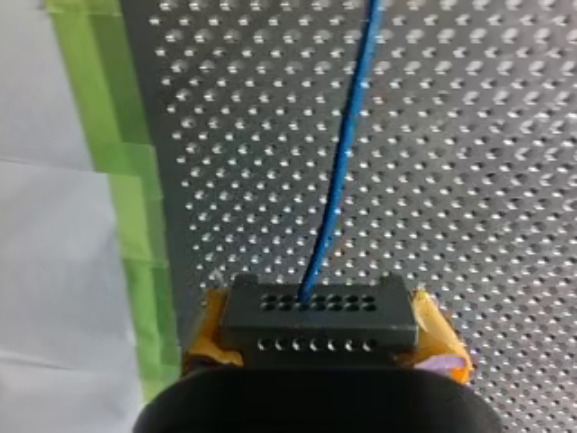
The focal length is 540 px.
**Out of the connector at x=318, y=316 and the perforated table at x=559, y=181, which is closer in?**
the connector

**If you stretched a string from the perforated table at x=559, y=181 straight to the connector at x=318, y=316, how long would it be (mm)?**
337 mm

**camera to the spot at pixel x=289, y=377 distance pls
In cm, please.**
8.5 cm

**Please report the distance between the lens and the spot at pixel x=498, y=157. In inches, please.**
15.2 in

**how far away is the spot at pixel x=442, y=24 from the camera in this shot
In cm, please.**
34.6 cm

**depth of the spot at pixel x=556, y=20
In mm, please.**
336 mm

